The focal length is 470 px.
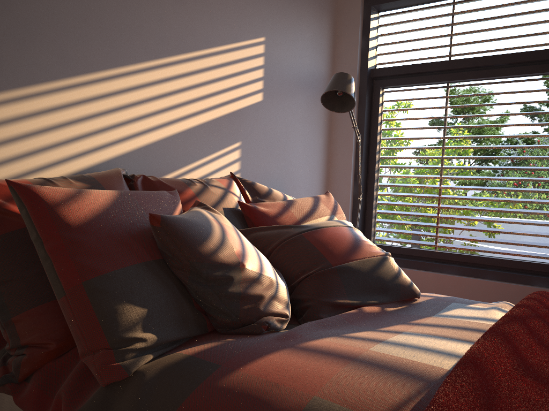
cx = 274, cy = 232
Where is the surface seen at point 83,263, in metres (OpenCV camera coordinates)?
(-0.52, 0.09, 1.29)

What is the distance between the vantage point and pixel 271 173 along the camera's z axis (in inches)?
121

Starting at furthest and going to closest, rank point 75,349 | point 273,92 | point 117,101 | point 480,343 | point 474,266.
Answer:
point 474,266 > point 273,92 > point 117,101 > point 75,349 > point 480,343

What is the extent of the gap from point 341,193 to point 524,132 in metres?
1.28

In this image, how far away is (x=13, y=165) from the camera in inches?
68.9

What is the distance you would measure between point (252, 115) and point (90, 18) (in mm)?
1114

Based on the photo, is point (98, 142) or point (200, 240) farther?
point (98, 142)

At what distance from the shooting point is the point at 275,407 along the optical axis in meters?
1.05

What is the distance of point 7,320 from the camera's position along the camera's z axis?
138cm

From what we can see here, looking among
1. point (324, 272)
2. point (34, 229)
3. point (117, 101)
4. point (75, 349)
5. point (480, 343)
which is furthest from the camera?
point (117, 101)

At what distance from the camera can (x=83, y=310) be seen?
49.8 inches

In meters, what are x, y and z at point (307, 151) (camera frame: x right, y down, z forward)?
(0.24, -0.57, 3.39)

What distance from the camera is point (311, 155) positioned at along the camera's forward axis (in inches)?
136

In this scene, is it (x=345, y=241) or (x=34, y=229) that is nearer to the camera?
(x=34, y=229)

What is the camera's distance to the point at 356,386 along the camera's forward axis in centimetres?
108

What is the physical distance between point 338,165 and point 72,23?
2.19 m

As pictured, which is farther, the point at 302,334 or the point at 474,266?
the point at 474,266

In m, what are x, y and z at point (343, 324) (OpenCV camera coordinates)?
(0.23, 0.31, 1.60)

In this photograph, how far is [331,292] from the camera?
1.76 metres

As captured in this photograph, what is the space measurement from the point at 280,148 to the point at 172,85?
97 cm

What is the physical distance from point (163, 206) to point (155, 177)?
1.07ft

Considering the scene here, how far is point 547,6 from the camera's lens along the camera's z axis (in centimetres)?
292

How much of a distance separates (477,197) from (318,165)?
1.13 meters
